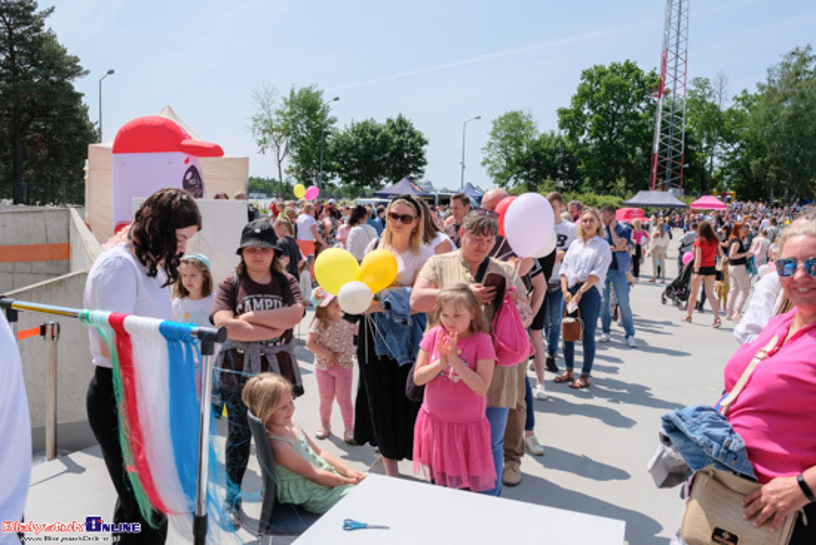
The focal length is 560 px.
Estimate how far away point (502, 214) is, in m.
5.086
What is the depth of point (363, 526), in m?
1.792
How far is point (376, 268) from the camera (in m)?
3.551
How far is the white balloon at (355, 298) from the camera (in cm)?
333.4
